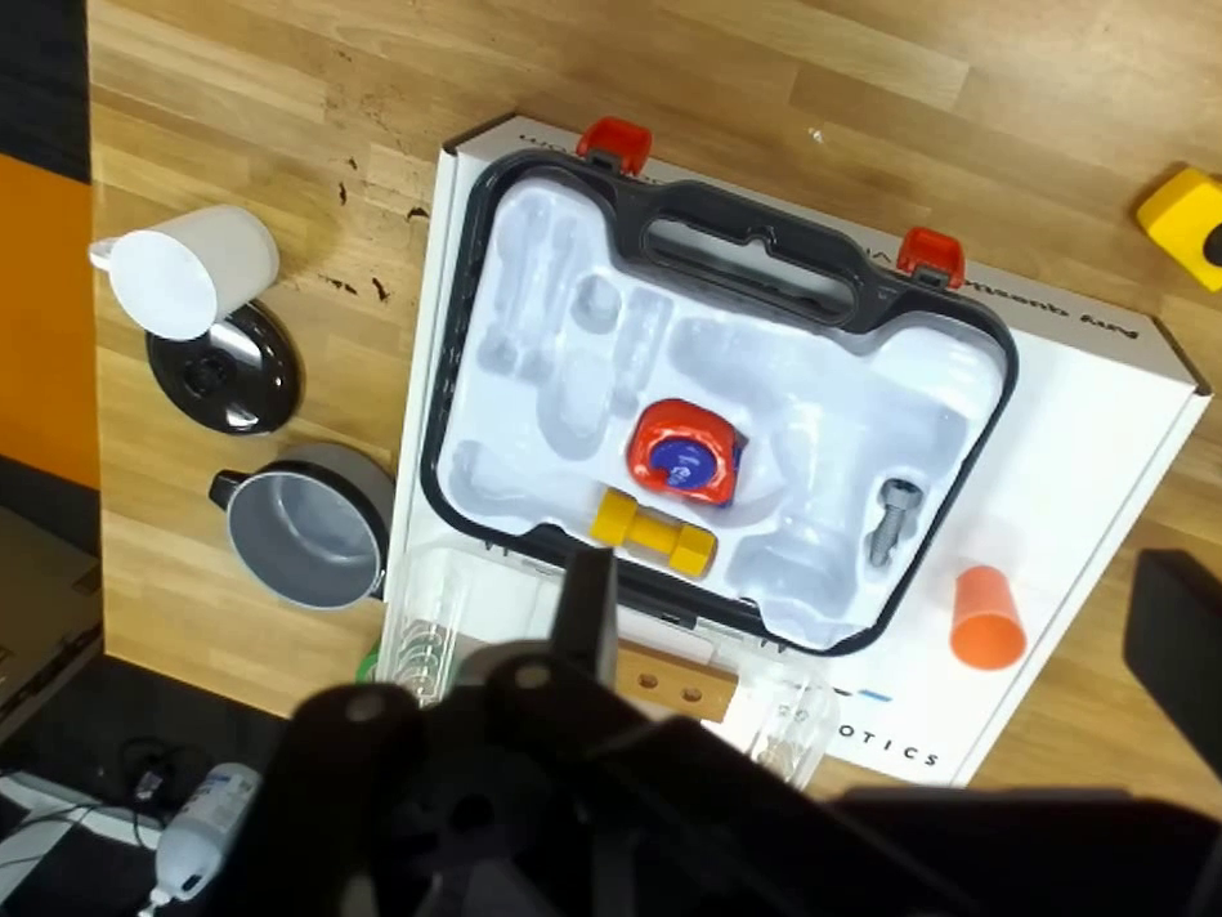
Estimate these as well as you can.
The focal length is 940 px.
Input: The white box at pixel 1109,401 is how far from the camera (mm)?
Output: 499 mm.
Input: Before I do anything, I need to know how wide the toolbox at pixel 720,390 is. Measure in mm.
Output: 285 mm.
Input: Quick one: the black lid at pixel 228,371 or the toolbox at pixel 720,390, which is farther out from the camera?
Output: The black lid.
